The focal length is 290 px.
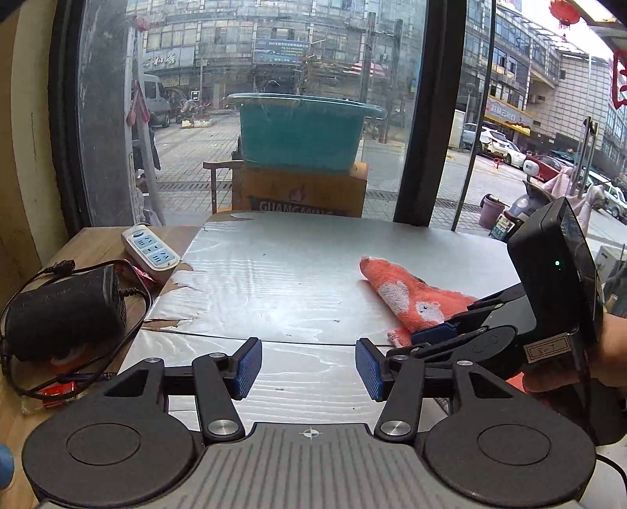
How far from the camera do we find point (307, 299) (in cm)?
33.7

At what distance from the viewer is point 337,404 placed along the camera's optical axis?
22.4cm

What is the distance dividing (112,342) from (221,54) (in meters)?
0.510

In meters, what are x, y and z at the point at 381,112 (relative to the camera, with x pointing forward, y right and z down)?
(0.514, 0.141, -0.322)

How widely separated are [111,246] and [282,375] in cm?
43.0

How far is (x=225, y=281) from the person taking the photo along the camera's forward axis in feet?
1.154

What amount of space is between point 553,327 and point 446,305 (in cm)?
19.4

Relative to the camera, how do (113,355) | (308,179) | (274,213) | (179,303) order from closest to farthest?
(113,355) → (179,303) → (274,213) → (308,179)

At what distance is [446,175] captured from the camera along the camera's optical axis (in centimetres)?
54.7

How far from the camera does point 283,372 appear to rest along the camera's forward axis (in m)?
0.248

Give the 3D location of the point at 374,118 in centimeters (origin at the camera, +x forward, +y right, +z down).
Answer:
(53.0, 13.0, -31.4)

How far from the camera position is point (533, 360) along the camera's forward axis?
0.413ft

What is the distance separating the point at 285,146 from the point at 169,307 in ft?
1.411

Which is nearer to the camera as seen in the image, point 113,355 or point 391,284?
point 113,355

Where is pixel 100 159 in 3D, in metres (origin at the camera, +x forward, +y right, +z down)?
(0.481, -0.457, -0.248)

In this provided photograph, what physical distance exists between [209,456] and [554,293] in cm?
15.8

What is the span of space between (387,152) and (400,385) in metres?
0.588

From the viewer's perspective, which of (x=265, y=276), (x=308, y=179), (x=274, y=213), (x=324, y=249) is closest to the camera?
(x=265, y=276)

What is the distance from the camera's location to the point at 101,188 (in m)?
0.517

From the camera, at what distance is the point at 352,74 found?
1.513 feet

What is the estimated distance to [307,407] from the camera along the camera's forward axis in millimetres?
220

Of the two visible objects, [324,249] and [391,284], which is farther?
[324,249]

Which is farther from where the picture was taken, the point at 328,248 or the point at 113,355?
the point at 328,248
